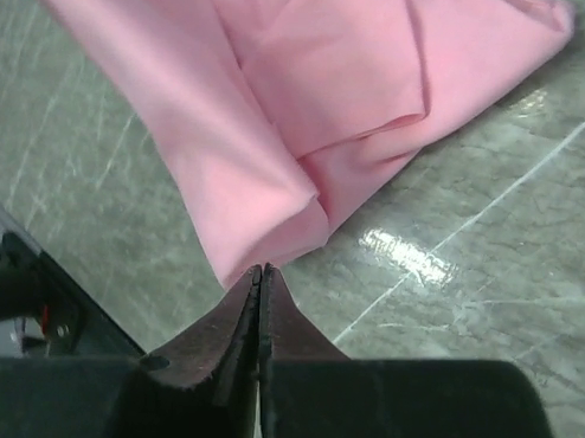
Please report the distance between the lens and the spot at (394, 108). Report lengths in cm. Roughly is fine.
28 centimeters

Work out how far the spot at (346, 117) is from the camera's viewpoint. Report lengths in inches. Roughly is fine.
12 inches

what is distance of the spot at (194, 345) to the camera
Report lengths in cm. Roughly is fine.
8 centimeters

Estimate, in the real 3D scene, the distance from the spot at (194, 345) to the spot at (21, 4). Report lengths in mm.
639 millimeters

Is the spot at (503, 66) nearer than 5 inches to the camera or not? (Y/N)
N

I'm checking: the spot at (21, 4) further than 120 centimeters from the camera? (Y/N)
N

